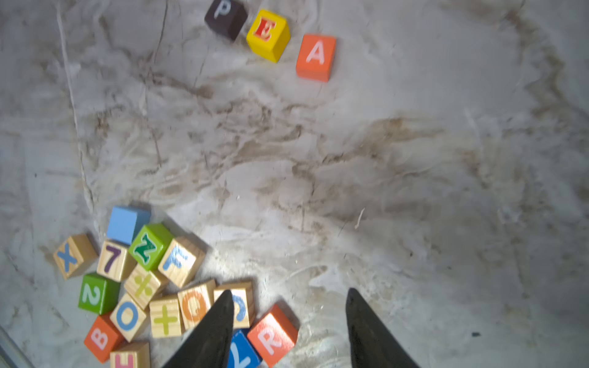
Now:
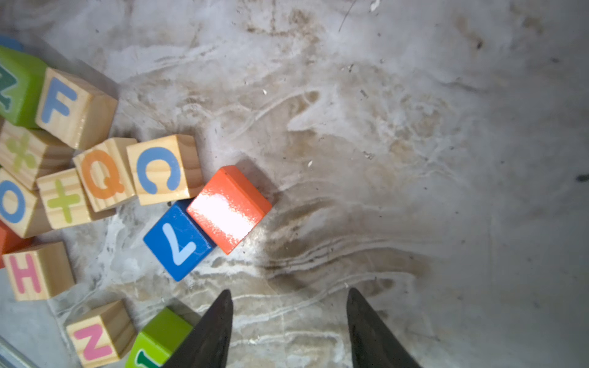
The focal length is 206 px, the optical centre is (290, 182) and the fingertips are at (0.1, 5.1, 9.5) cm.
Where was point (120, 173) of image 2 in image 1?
[207, 306]
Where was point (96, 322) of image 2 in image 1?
out of view
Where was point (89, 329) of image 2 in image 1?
out of view
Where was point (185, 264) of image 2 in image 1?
out of view
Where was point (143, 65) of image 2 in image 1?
[225, 236]
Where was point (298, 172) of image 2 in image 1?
[314, 311]
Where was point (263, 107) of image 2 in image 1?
[295, 270]
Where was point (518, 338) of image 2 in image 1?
out of view
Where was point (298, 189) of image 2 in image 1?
[314, 322]
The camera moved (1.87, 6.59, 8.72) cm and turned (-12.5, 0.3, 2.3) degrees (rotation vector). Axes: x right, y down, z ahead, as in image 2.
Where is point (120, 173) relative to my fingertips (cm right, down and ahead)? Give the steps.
In image 1: (207, 306)
Lens distortion: small
With the camera's turn undone = (207, 306) rotated by (12.5, -0.3, -2.3) degrees = (218, 254)
Parallax in x = 218 - 120 = 98 px
Pixels from centre = 218 - 290 = -72 px
Depth = (focal length * move right - pixels from centre * move ahead) / parallax = (206 * 1.87 - (-72) * 8.72) / 98 = (385.22 - (-627.84)) / 98 = 1013.06 / 98 = 10.3 cm
Right of the camera = (x - centre x) * depth / focal length = (120 - 290) * 10.3 / 206 = -8.5 cm
Down from the camera = (y - centre y) * depth / focal length = (173 - 182) * 10.3 / 206 = -0.5 cm
Offset = (right, down, depth) - fingertips = (-8.5, -0.5, 10.3) - (0.1, 5.1, 9.5) = (-8.6, -5.6, 0.8) cm
Between the fingers? no
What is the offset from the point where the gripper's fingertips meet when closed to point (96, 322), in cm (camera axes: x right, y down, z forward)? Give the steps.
In image 1: out of view, so can't triangulate
Depth ~ 12.3 cm
Right of the camera ~ -11.6 cm
Down from the camera ~ 7.8 cm
Offset = (right, down, depth) - fingertips = (-11.6, 7.8, 12.3) - (0.1, 5.1, 9.5) = (-11.7, 2.7, 2.8) cm
Between the fingers? no
